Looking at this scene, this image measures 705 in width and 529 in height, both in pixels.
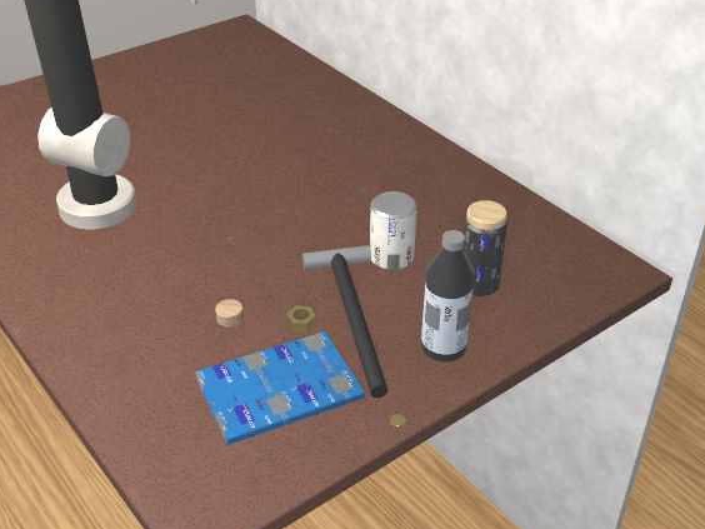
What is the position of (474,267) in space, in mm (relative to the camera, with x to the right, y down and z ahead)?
(188, 4, 1463)

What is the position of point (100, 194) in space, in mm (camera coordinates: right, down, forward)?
(-430, -119, 1623)

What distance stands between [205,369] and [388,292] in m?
0.325

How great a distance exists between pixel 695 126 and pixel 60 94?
980mm

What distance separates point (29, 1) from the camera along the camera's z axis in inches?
55.02

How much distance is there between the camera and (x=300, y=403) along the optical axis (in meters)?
1.306

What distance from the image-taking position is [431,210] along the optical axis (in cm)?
168.5

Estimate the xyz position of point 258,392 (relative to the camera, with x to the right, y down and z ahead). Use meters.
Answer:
(-0.131, 0.177, 1.322)

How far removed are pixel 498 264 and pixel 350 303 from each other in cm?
23.6

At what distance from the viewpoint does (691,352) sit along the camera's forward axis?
277.2 centimetres

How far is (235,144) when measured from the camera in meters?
1.855

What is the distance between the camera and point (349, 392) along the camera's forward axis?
1.323 meters

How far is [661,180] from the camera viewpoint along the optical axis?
1.528 m

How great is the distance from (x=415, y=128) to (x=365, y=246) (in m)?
0.440

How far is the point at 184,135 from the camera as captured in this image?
1.880 meters

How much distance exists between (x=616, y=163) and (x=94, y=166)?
2.838 feet

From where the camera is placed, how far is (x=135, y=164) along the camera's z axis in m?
1.797

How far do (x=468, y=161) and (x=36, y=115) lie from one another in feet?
2.883
